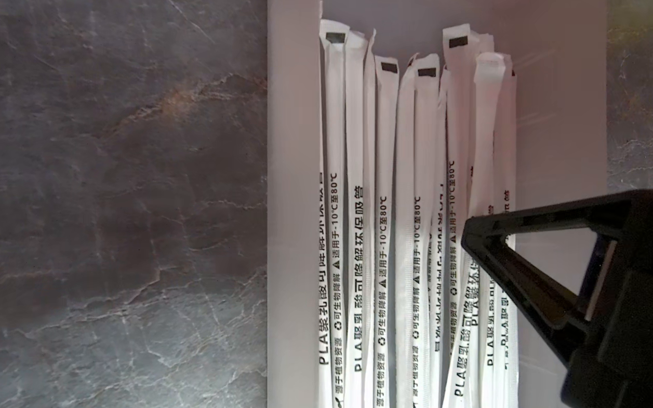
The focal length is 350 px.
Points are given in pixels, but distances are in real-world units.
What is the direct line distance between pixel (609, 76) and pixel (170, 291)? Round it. 0.37m
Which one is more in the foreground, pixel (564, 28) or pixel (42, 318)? pixel (42, 318)
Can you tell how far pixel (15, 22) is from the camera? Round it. 0.14m
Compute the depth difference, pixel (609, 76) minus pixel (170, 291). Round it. 0.16m
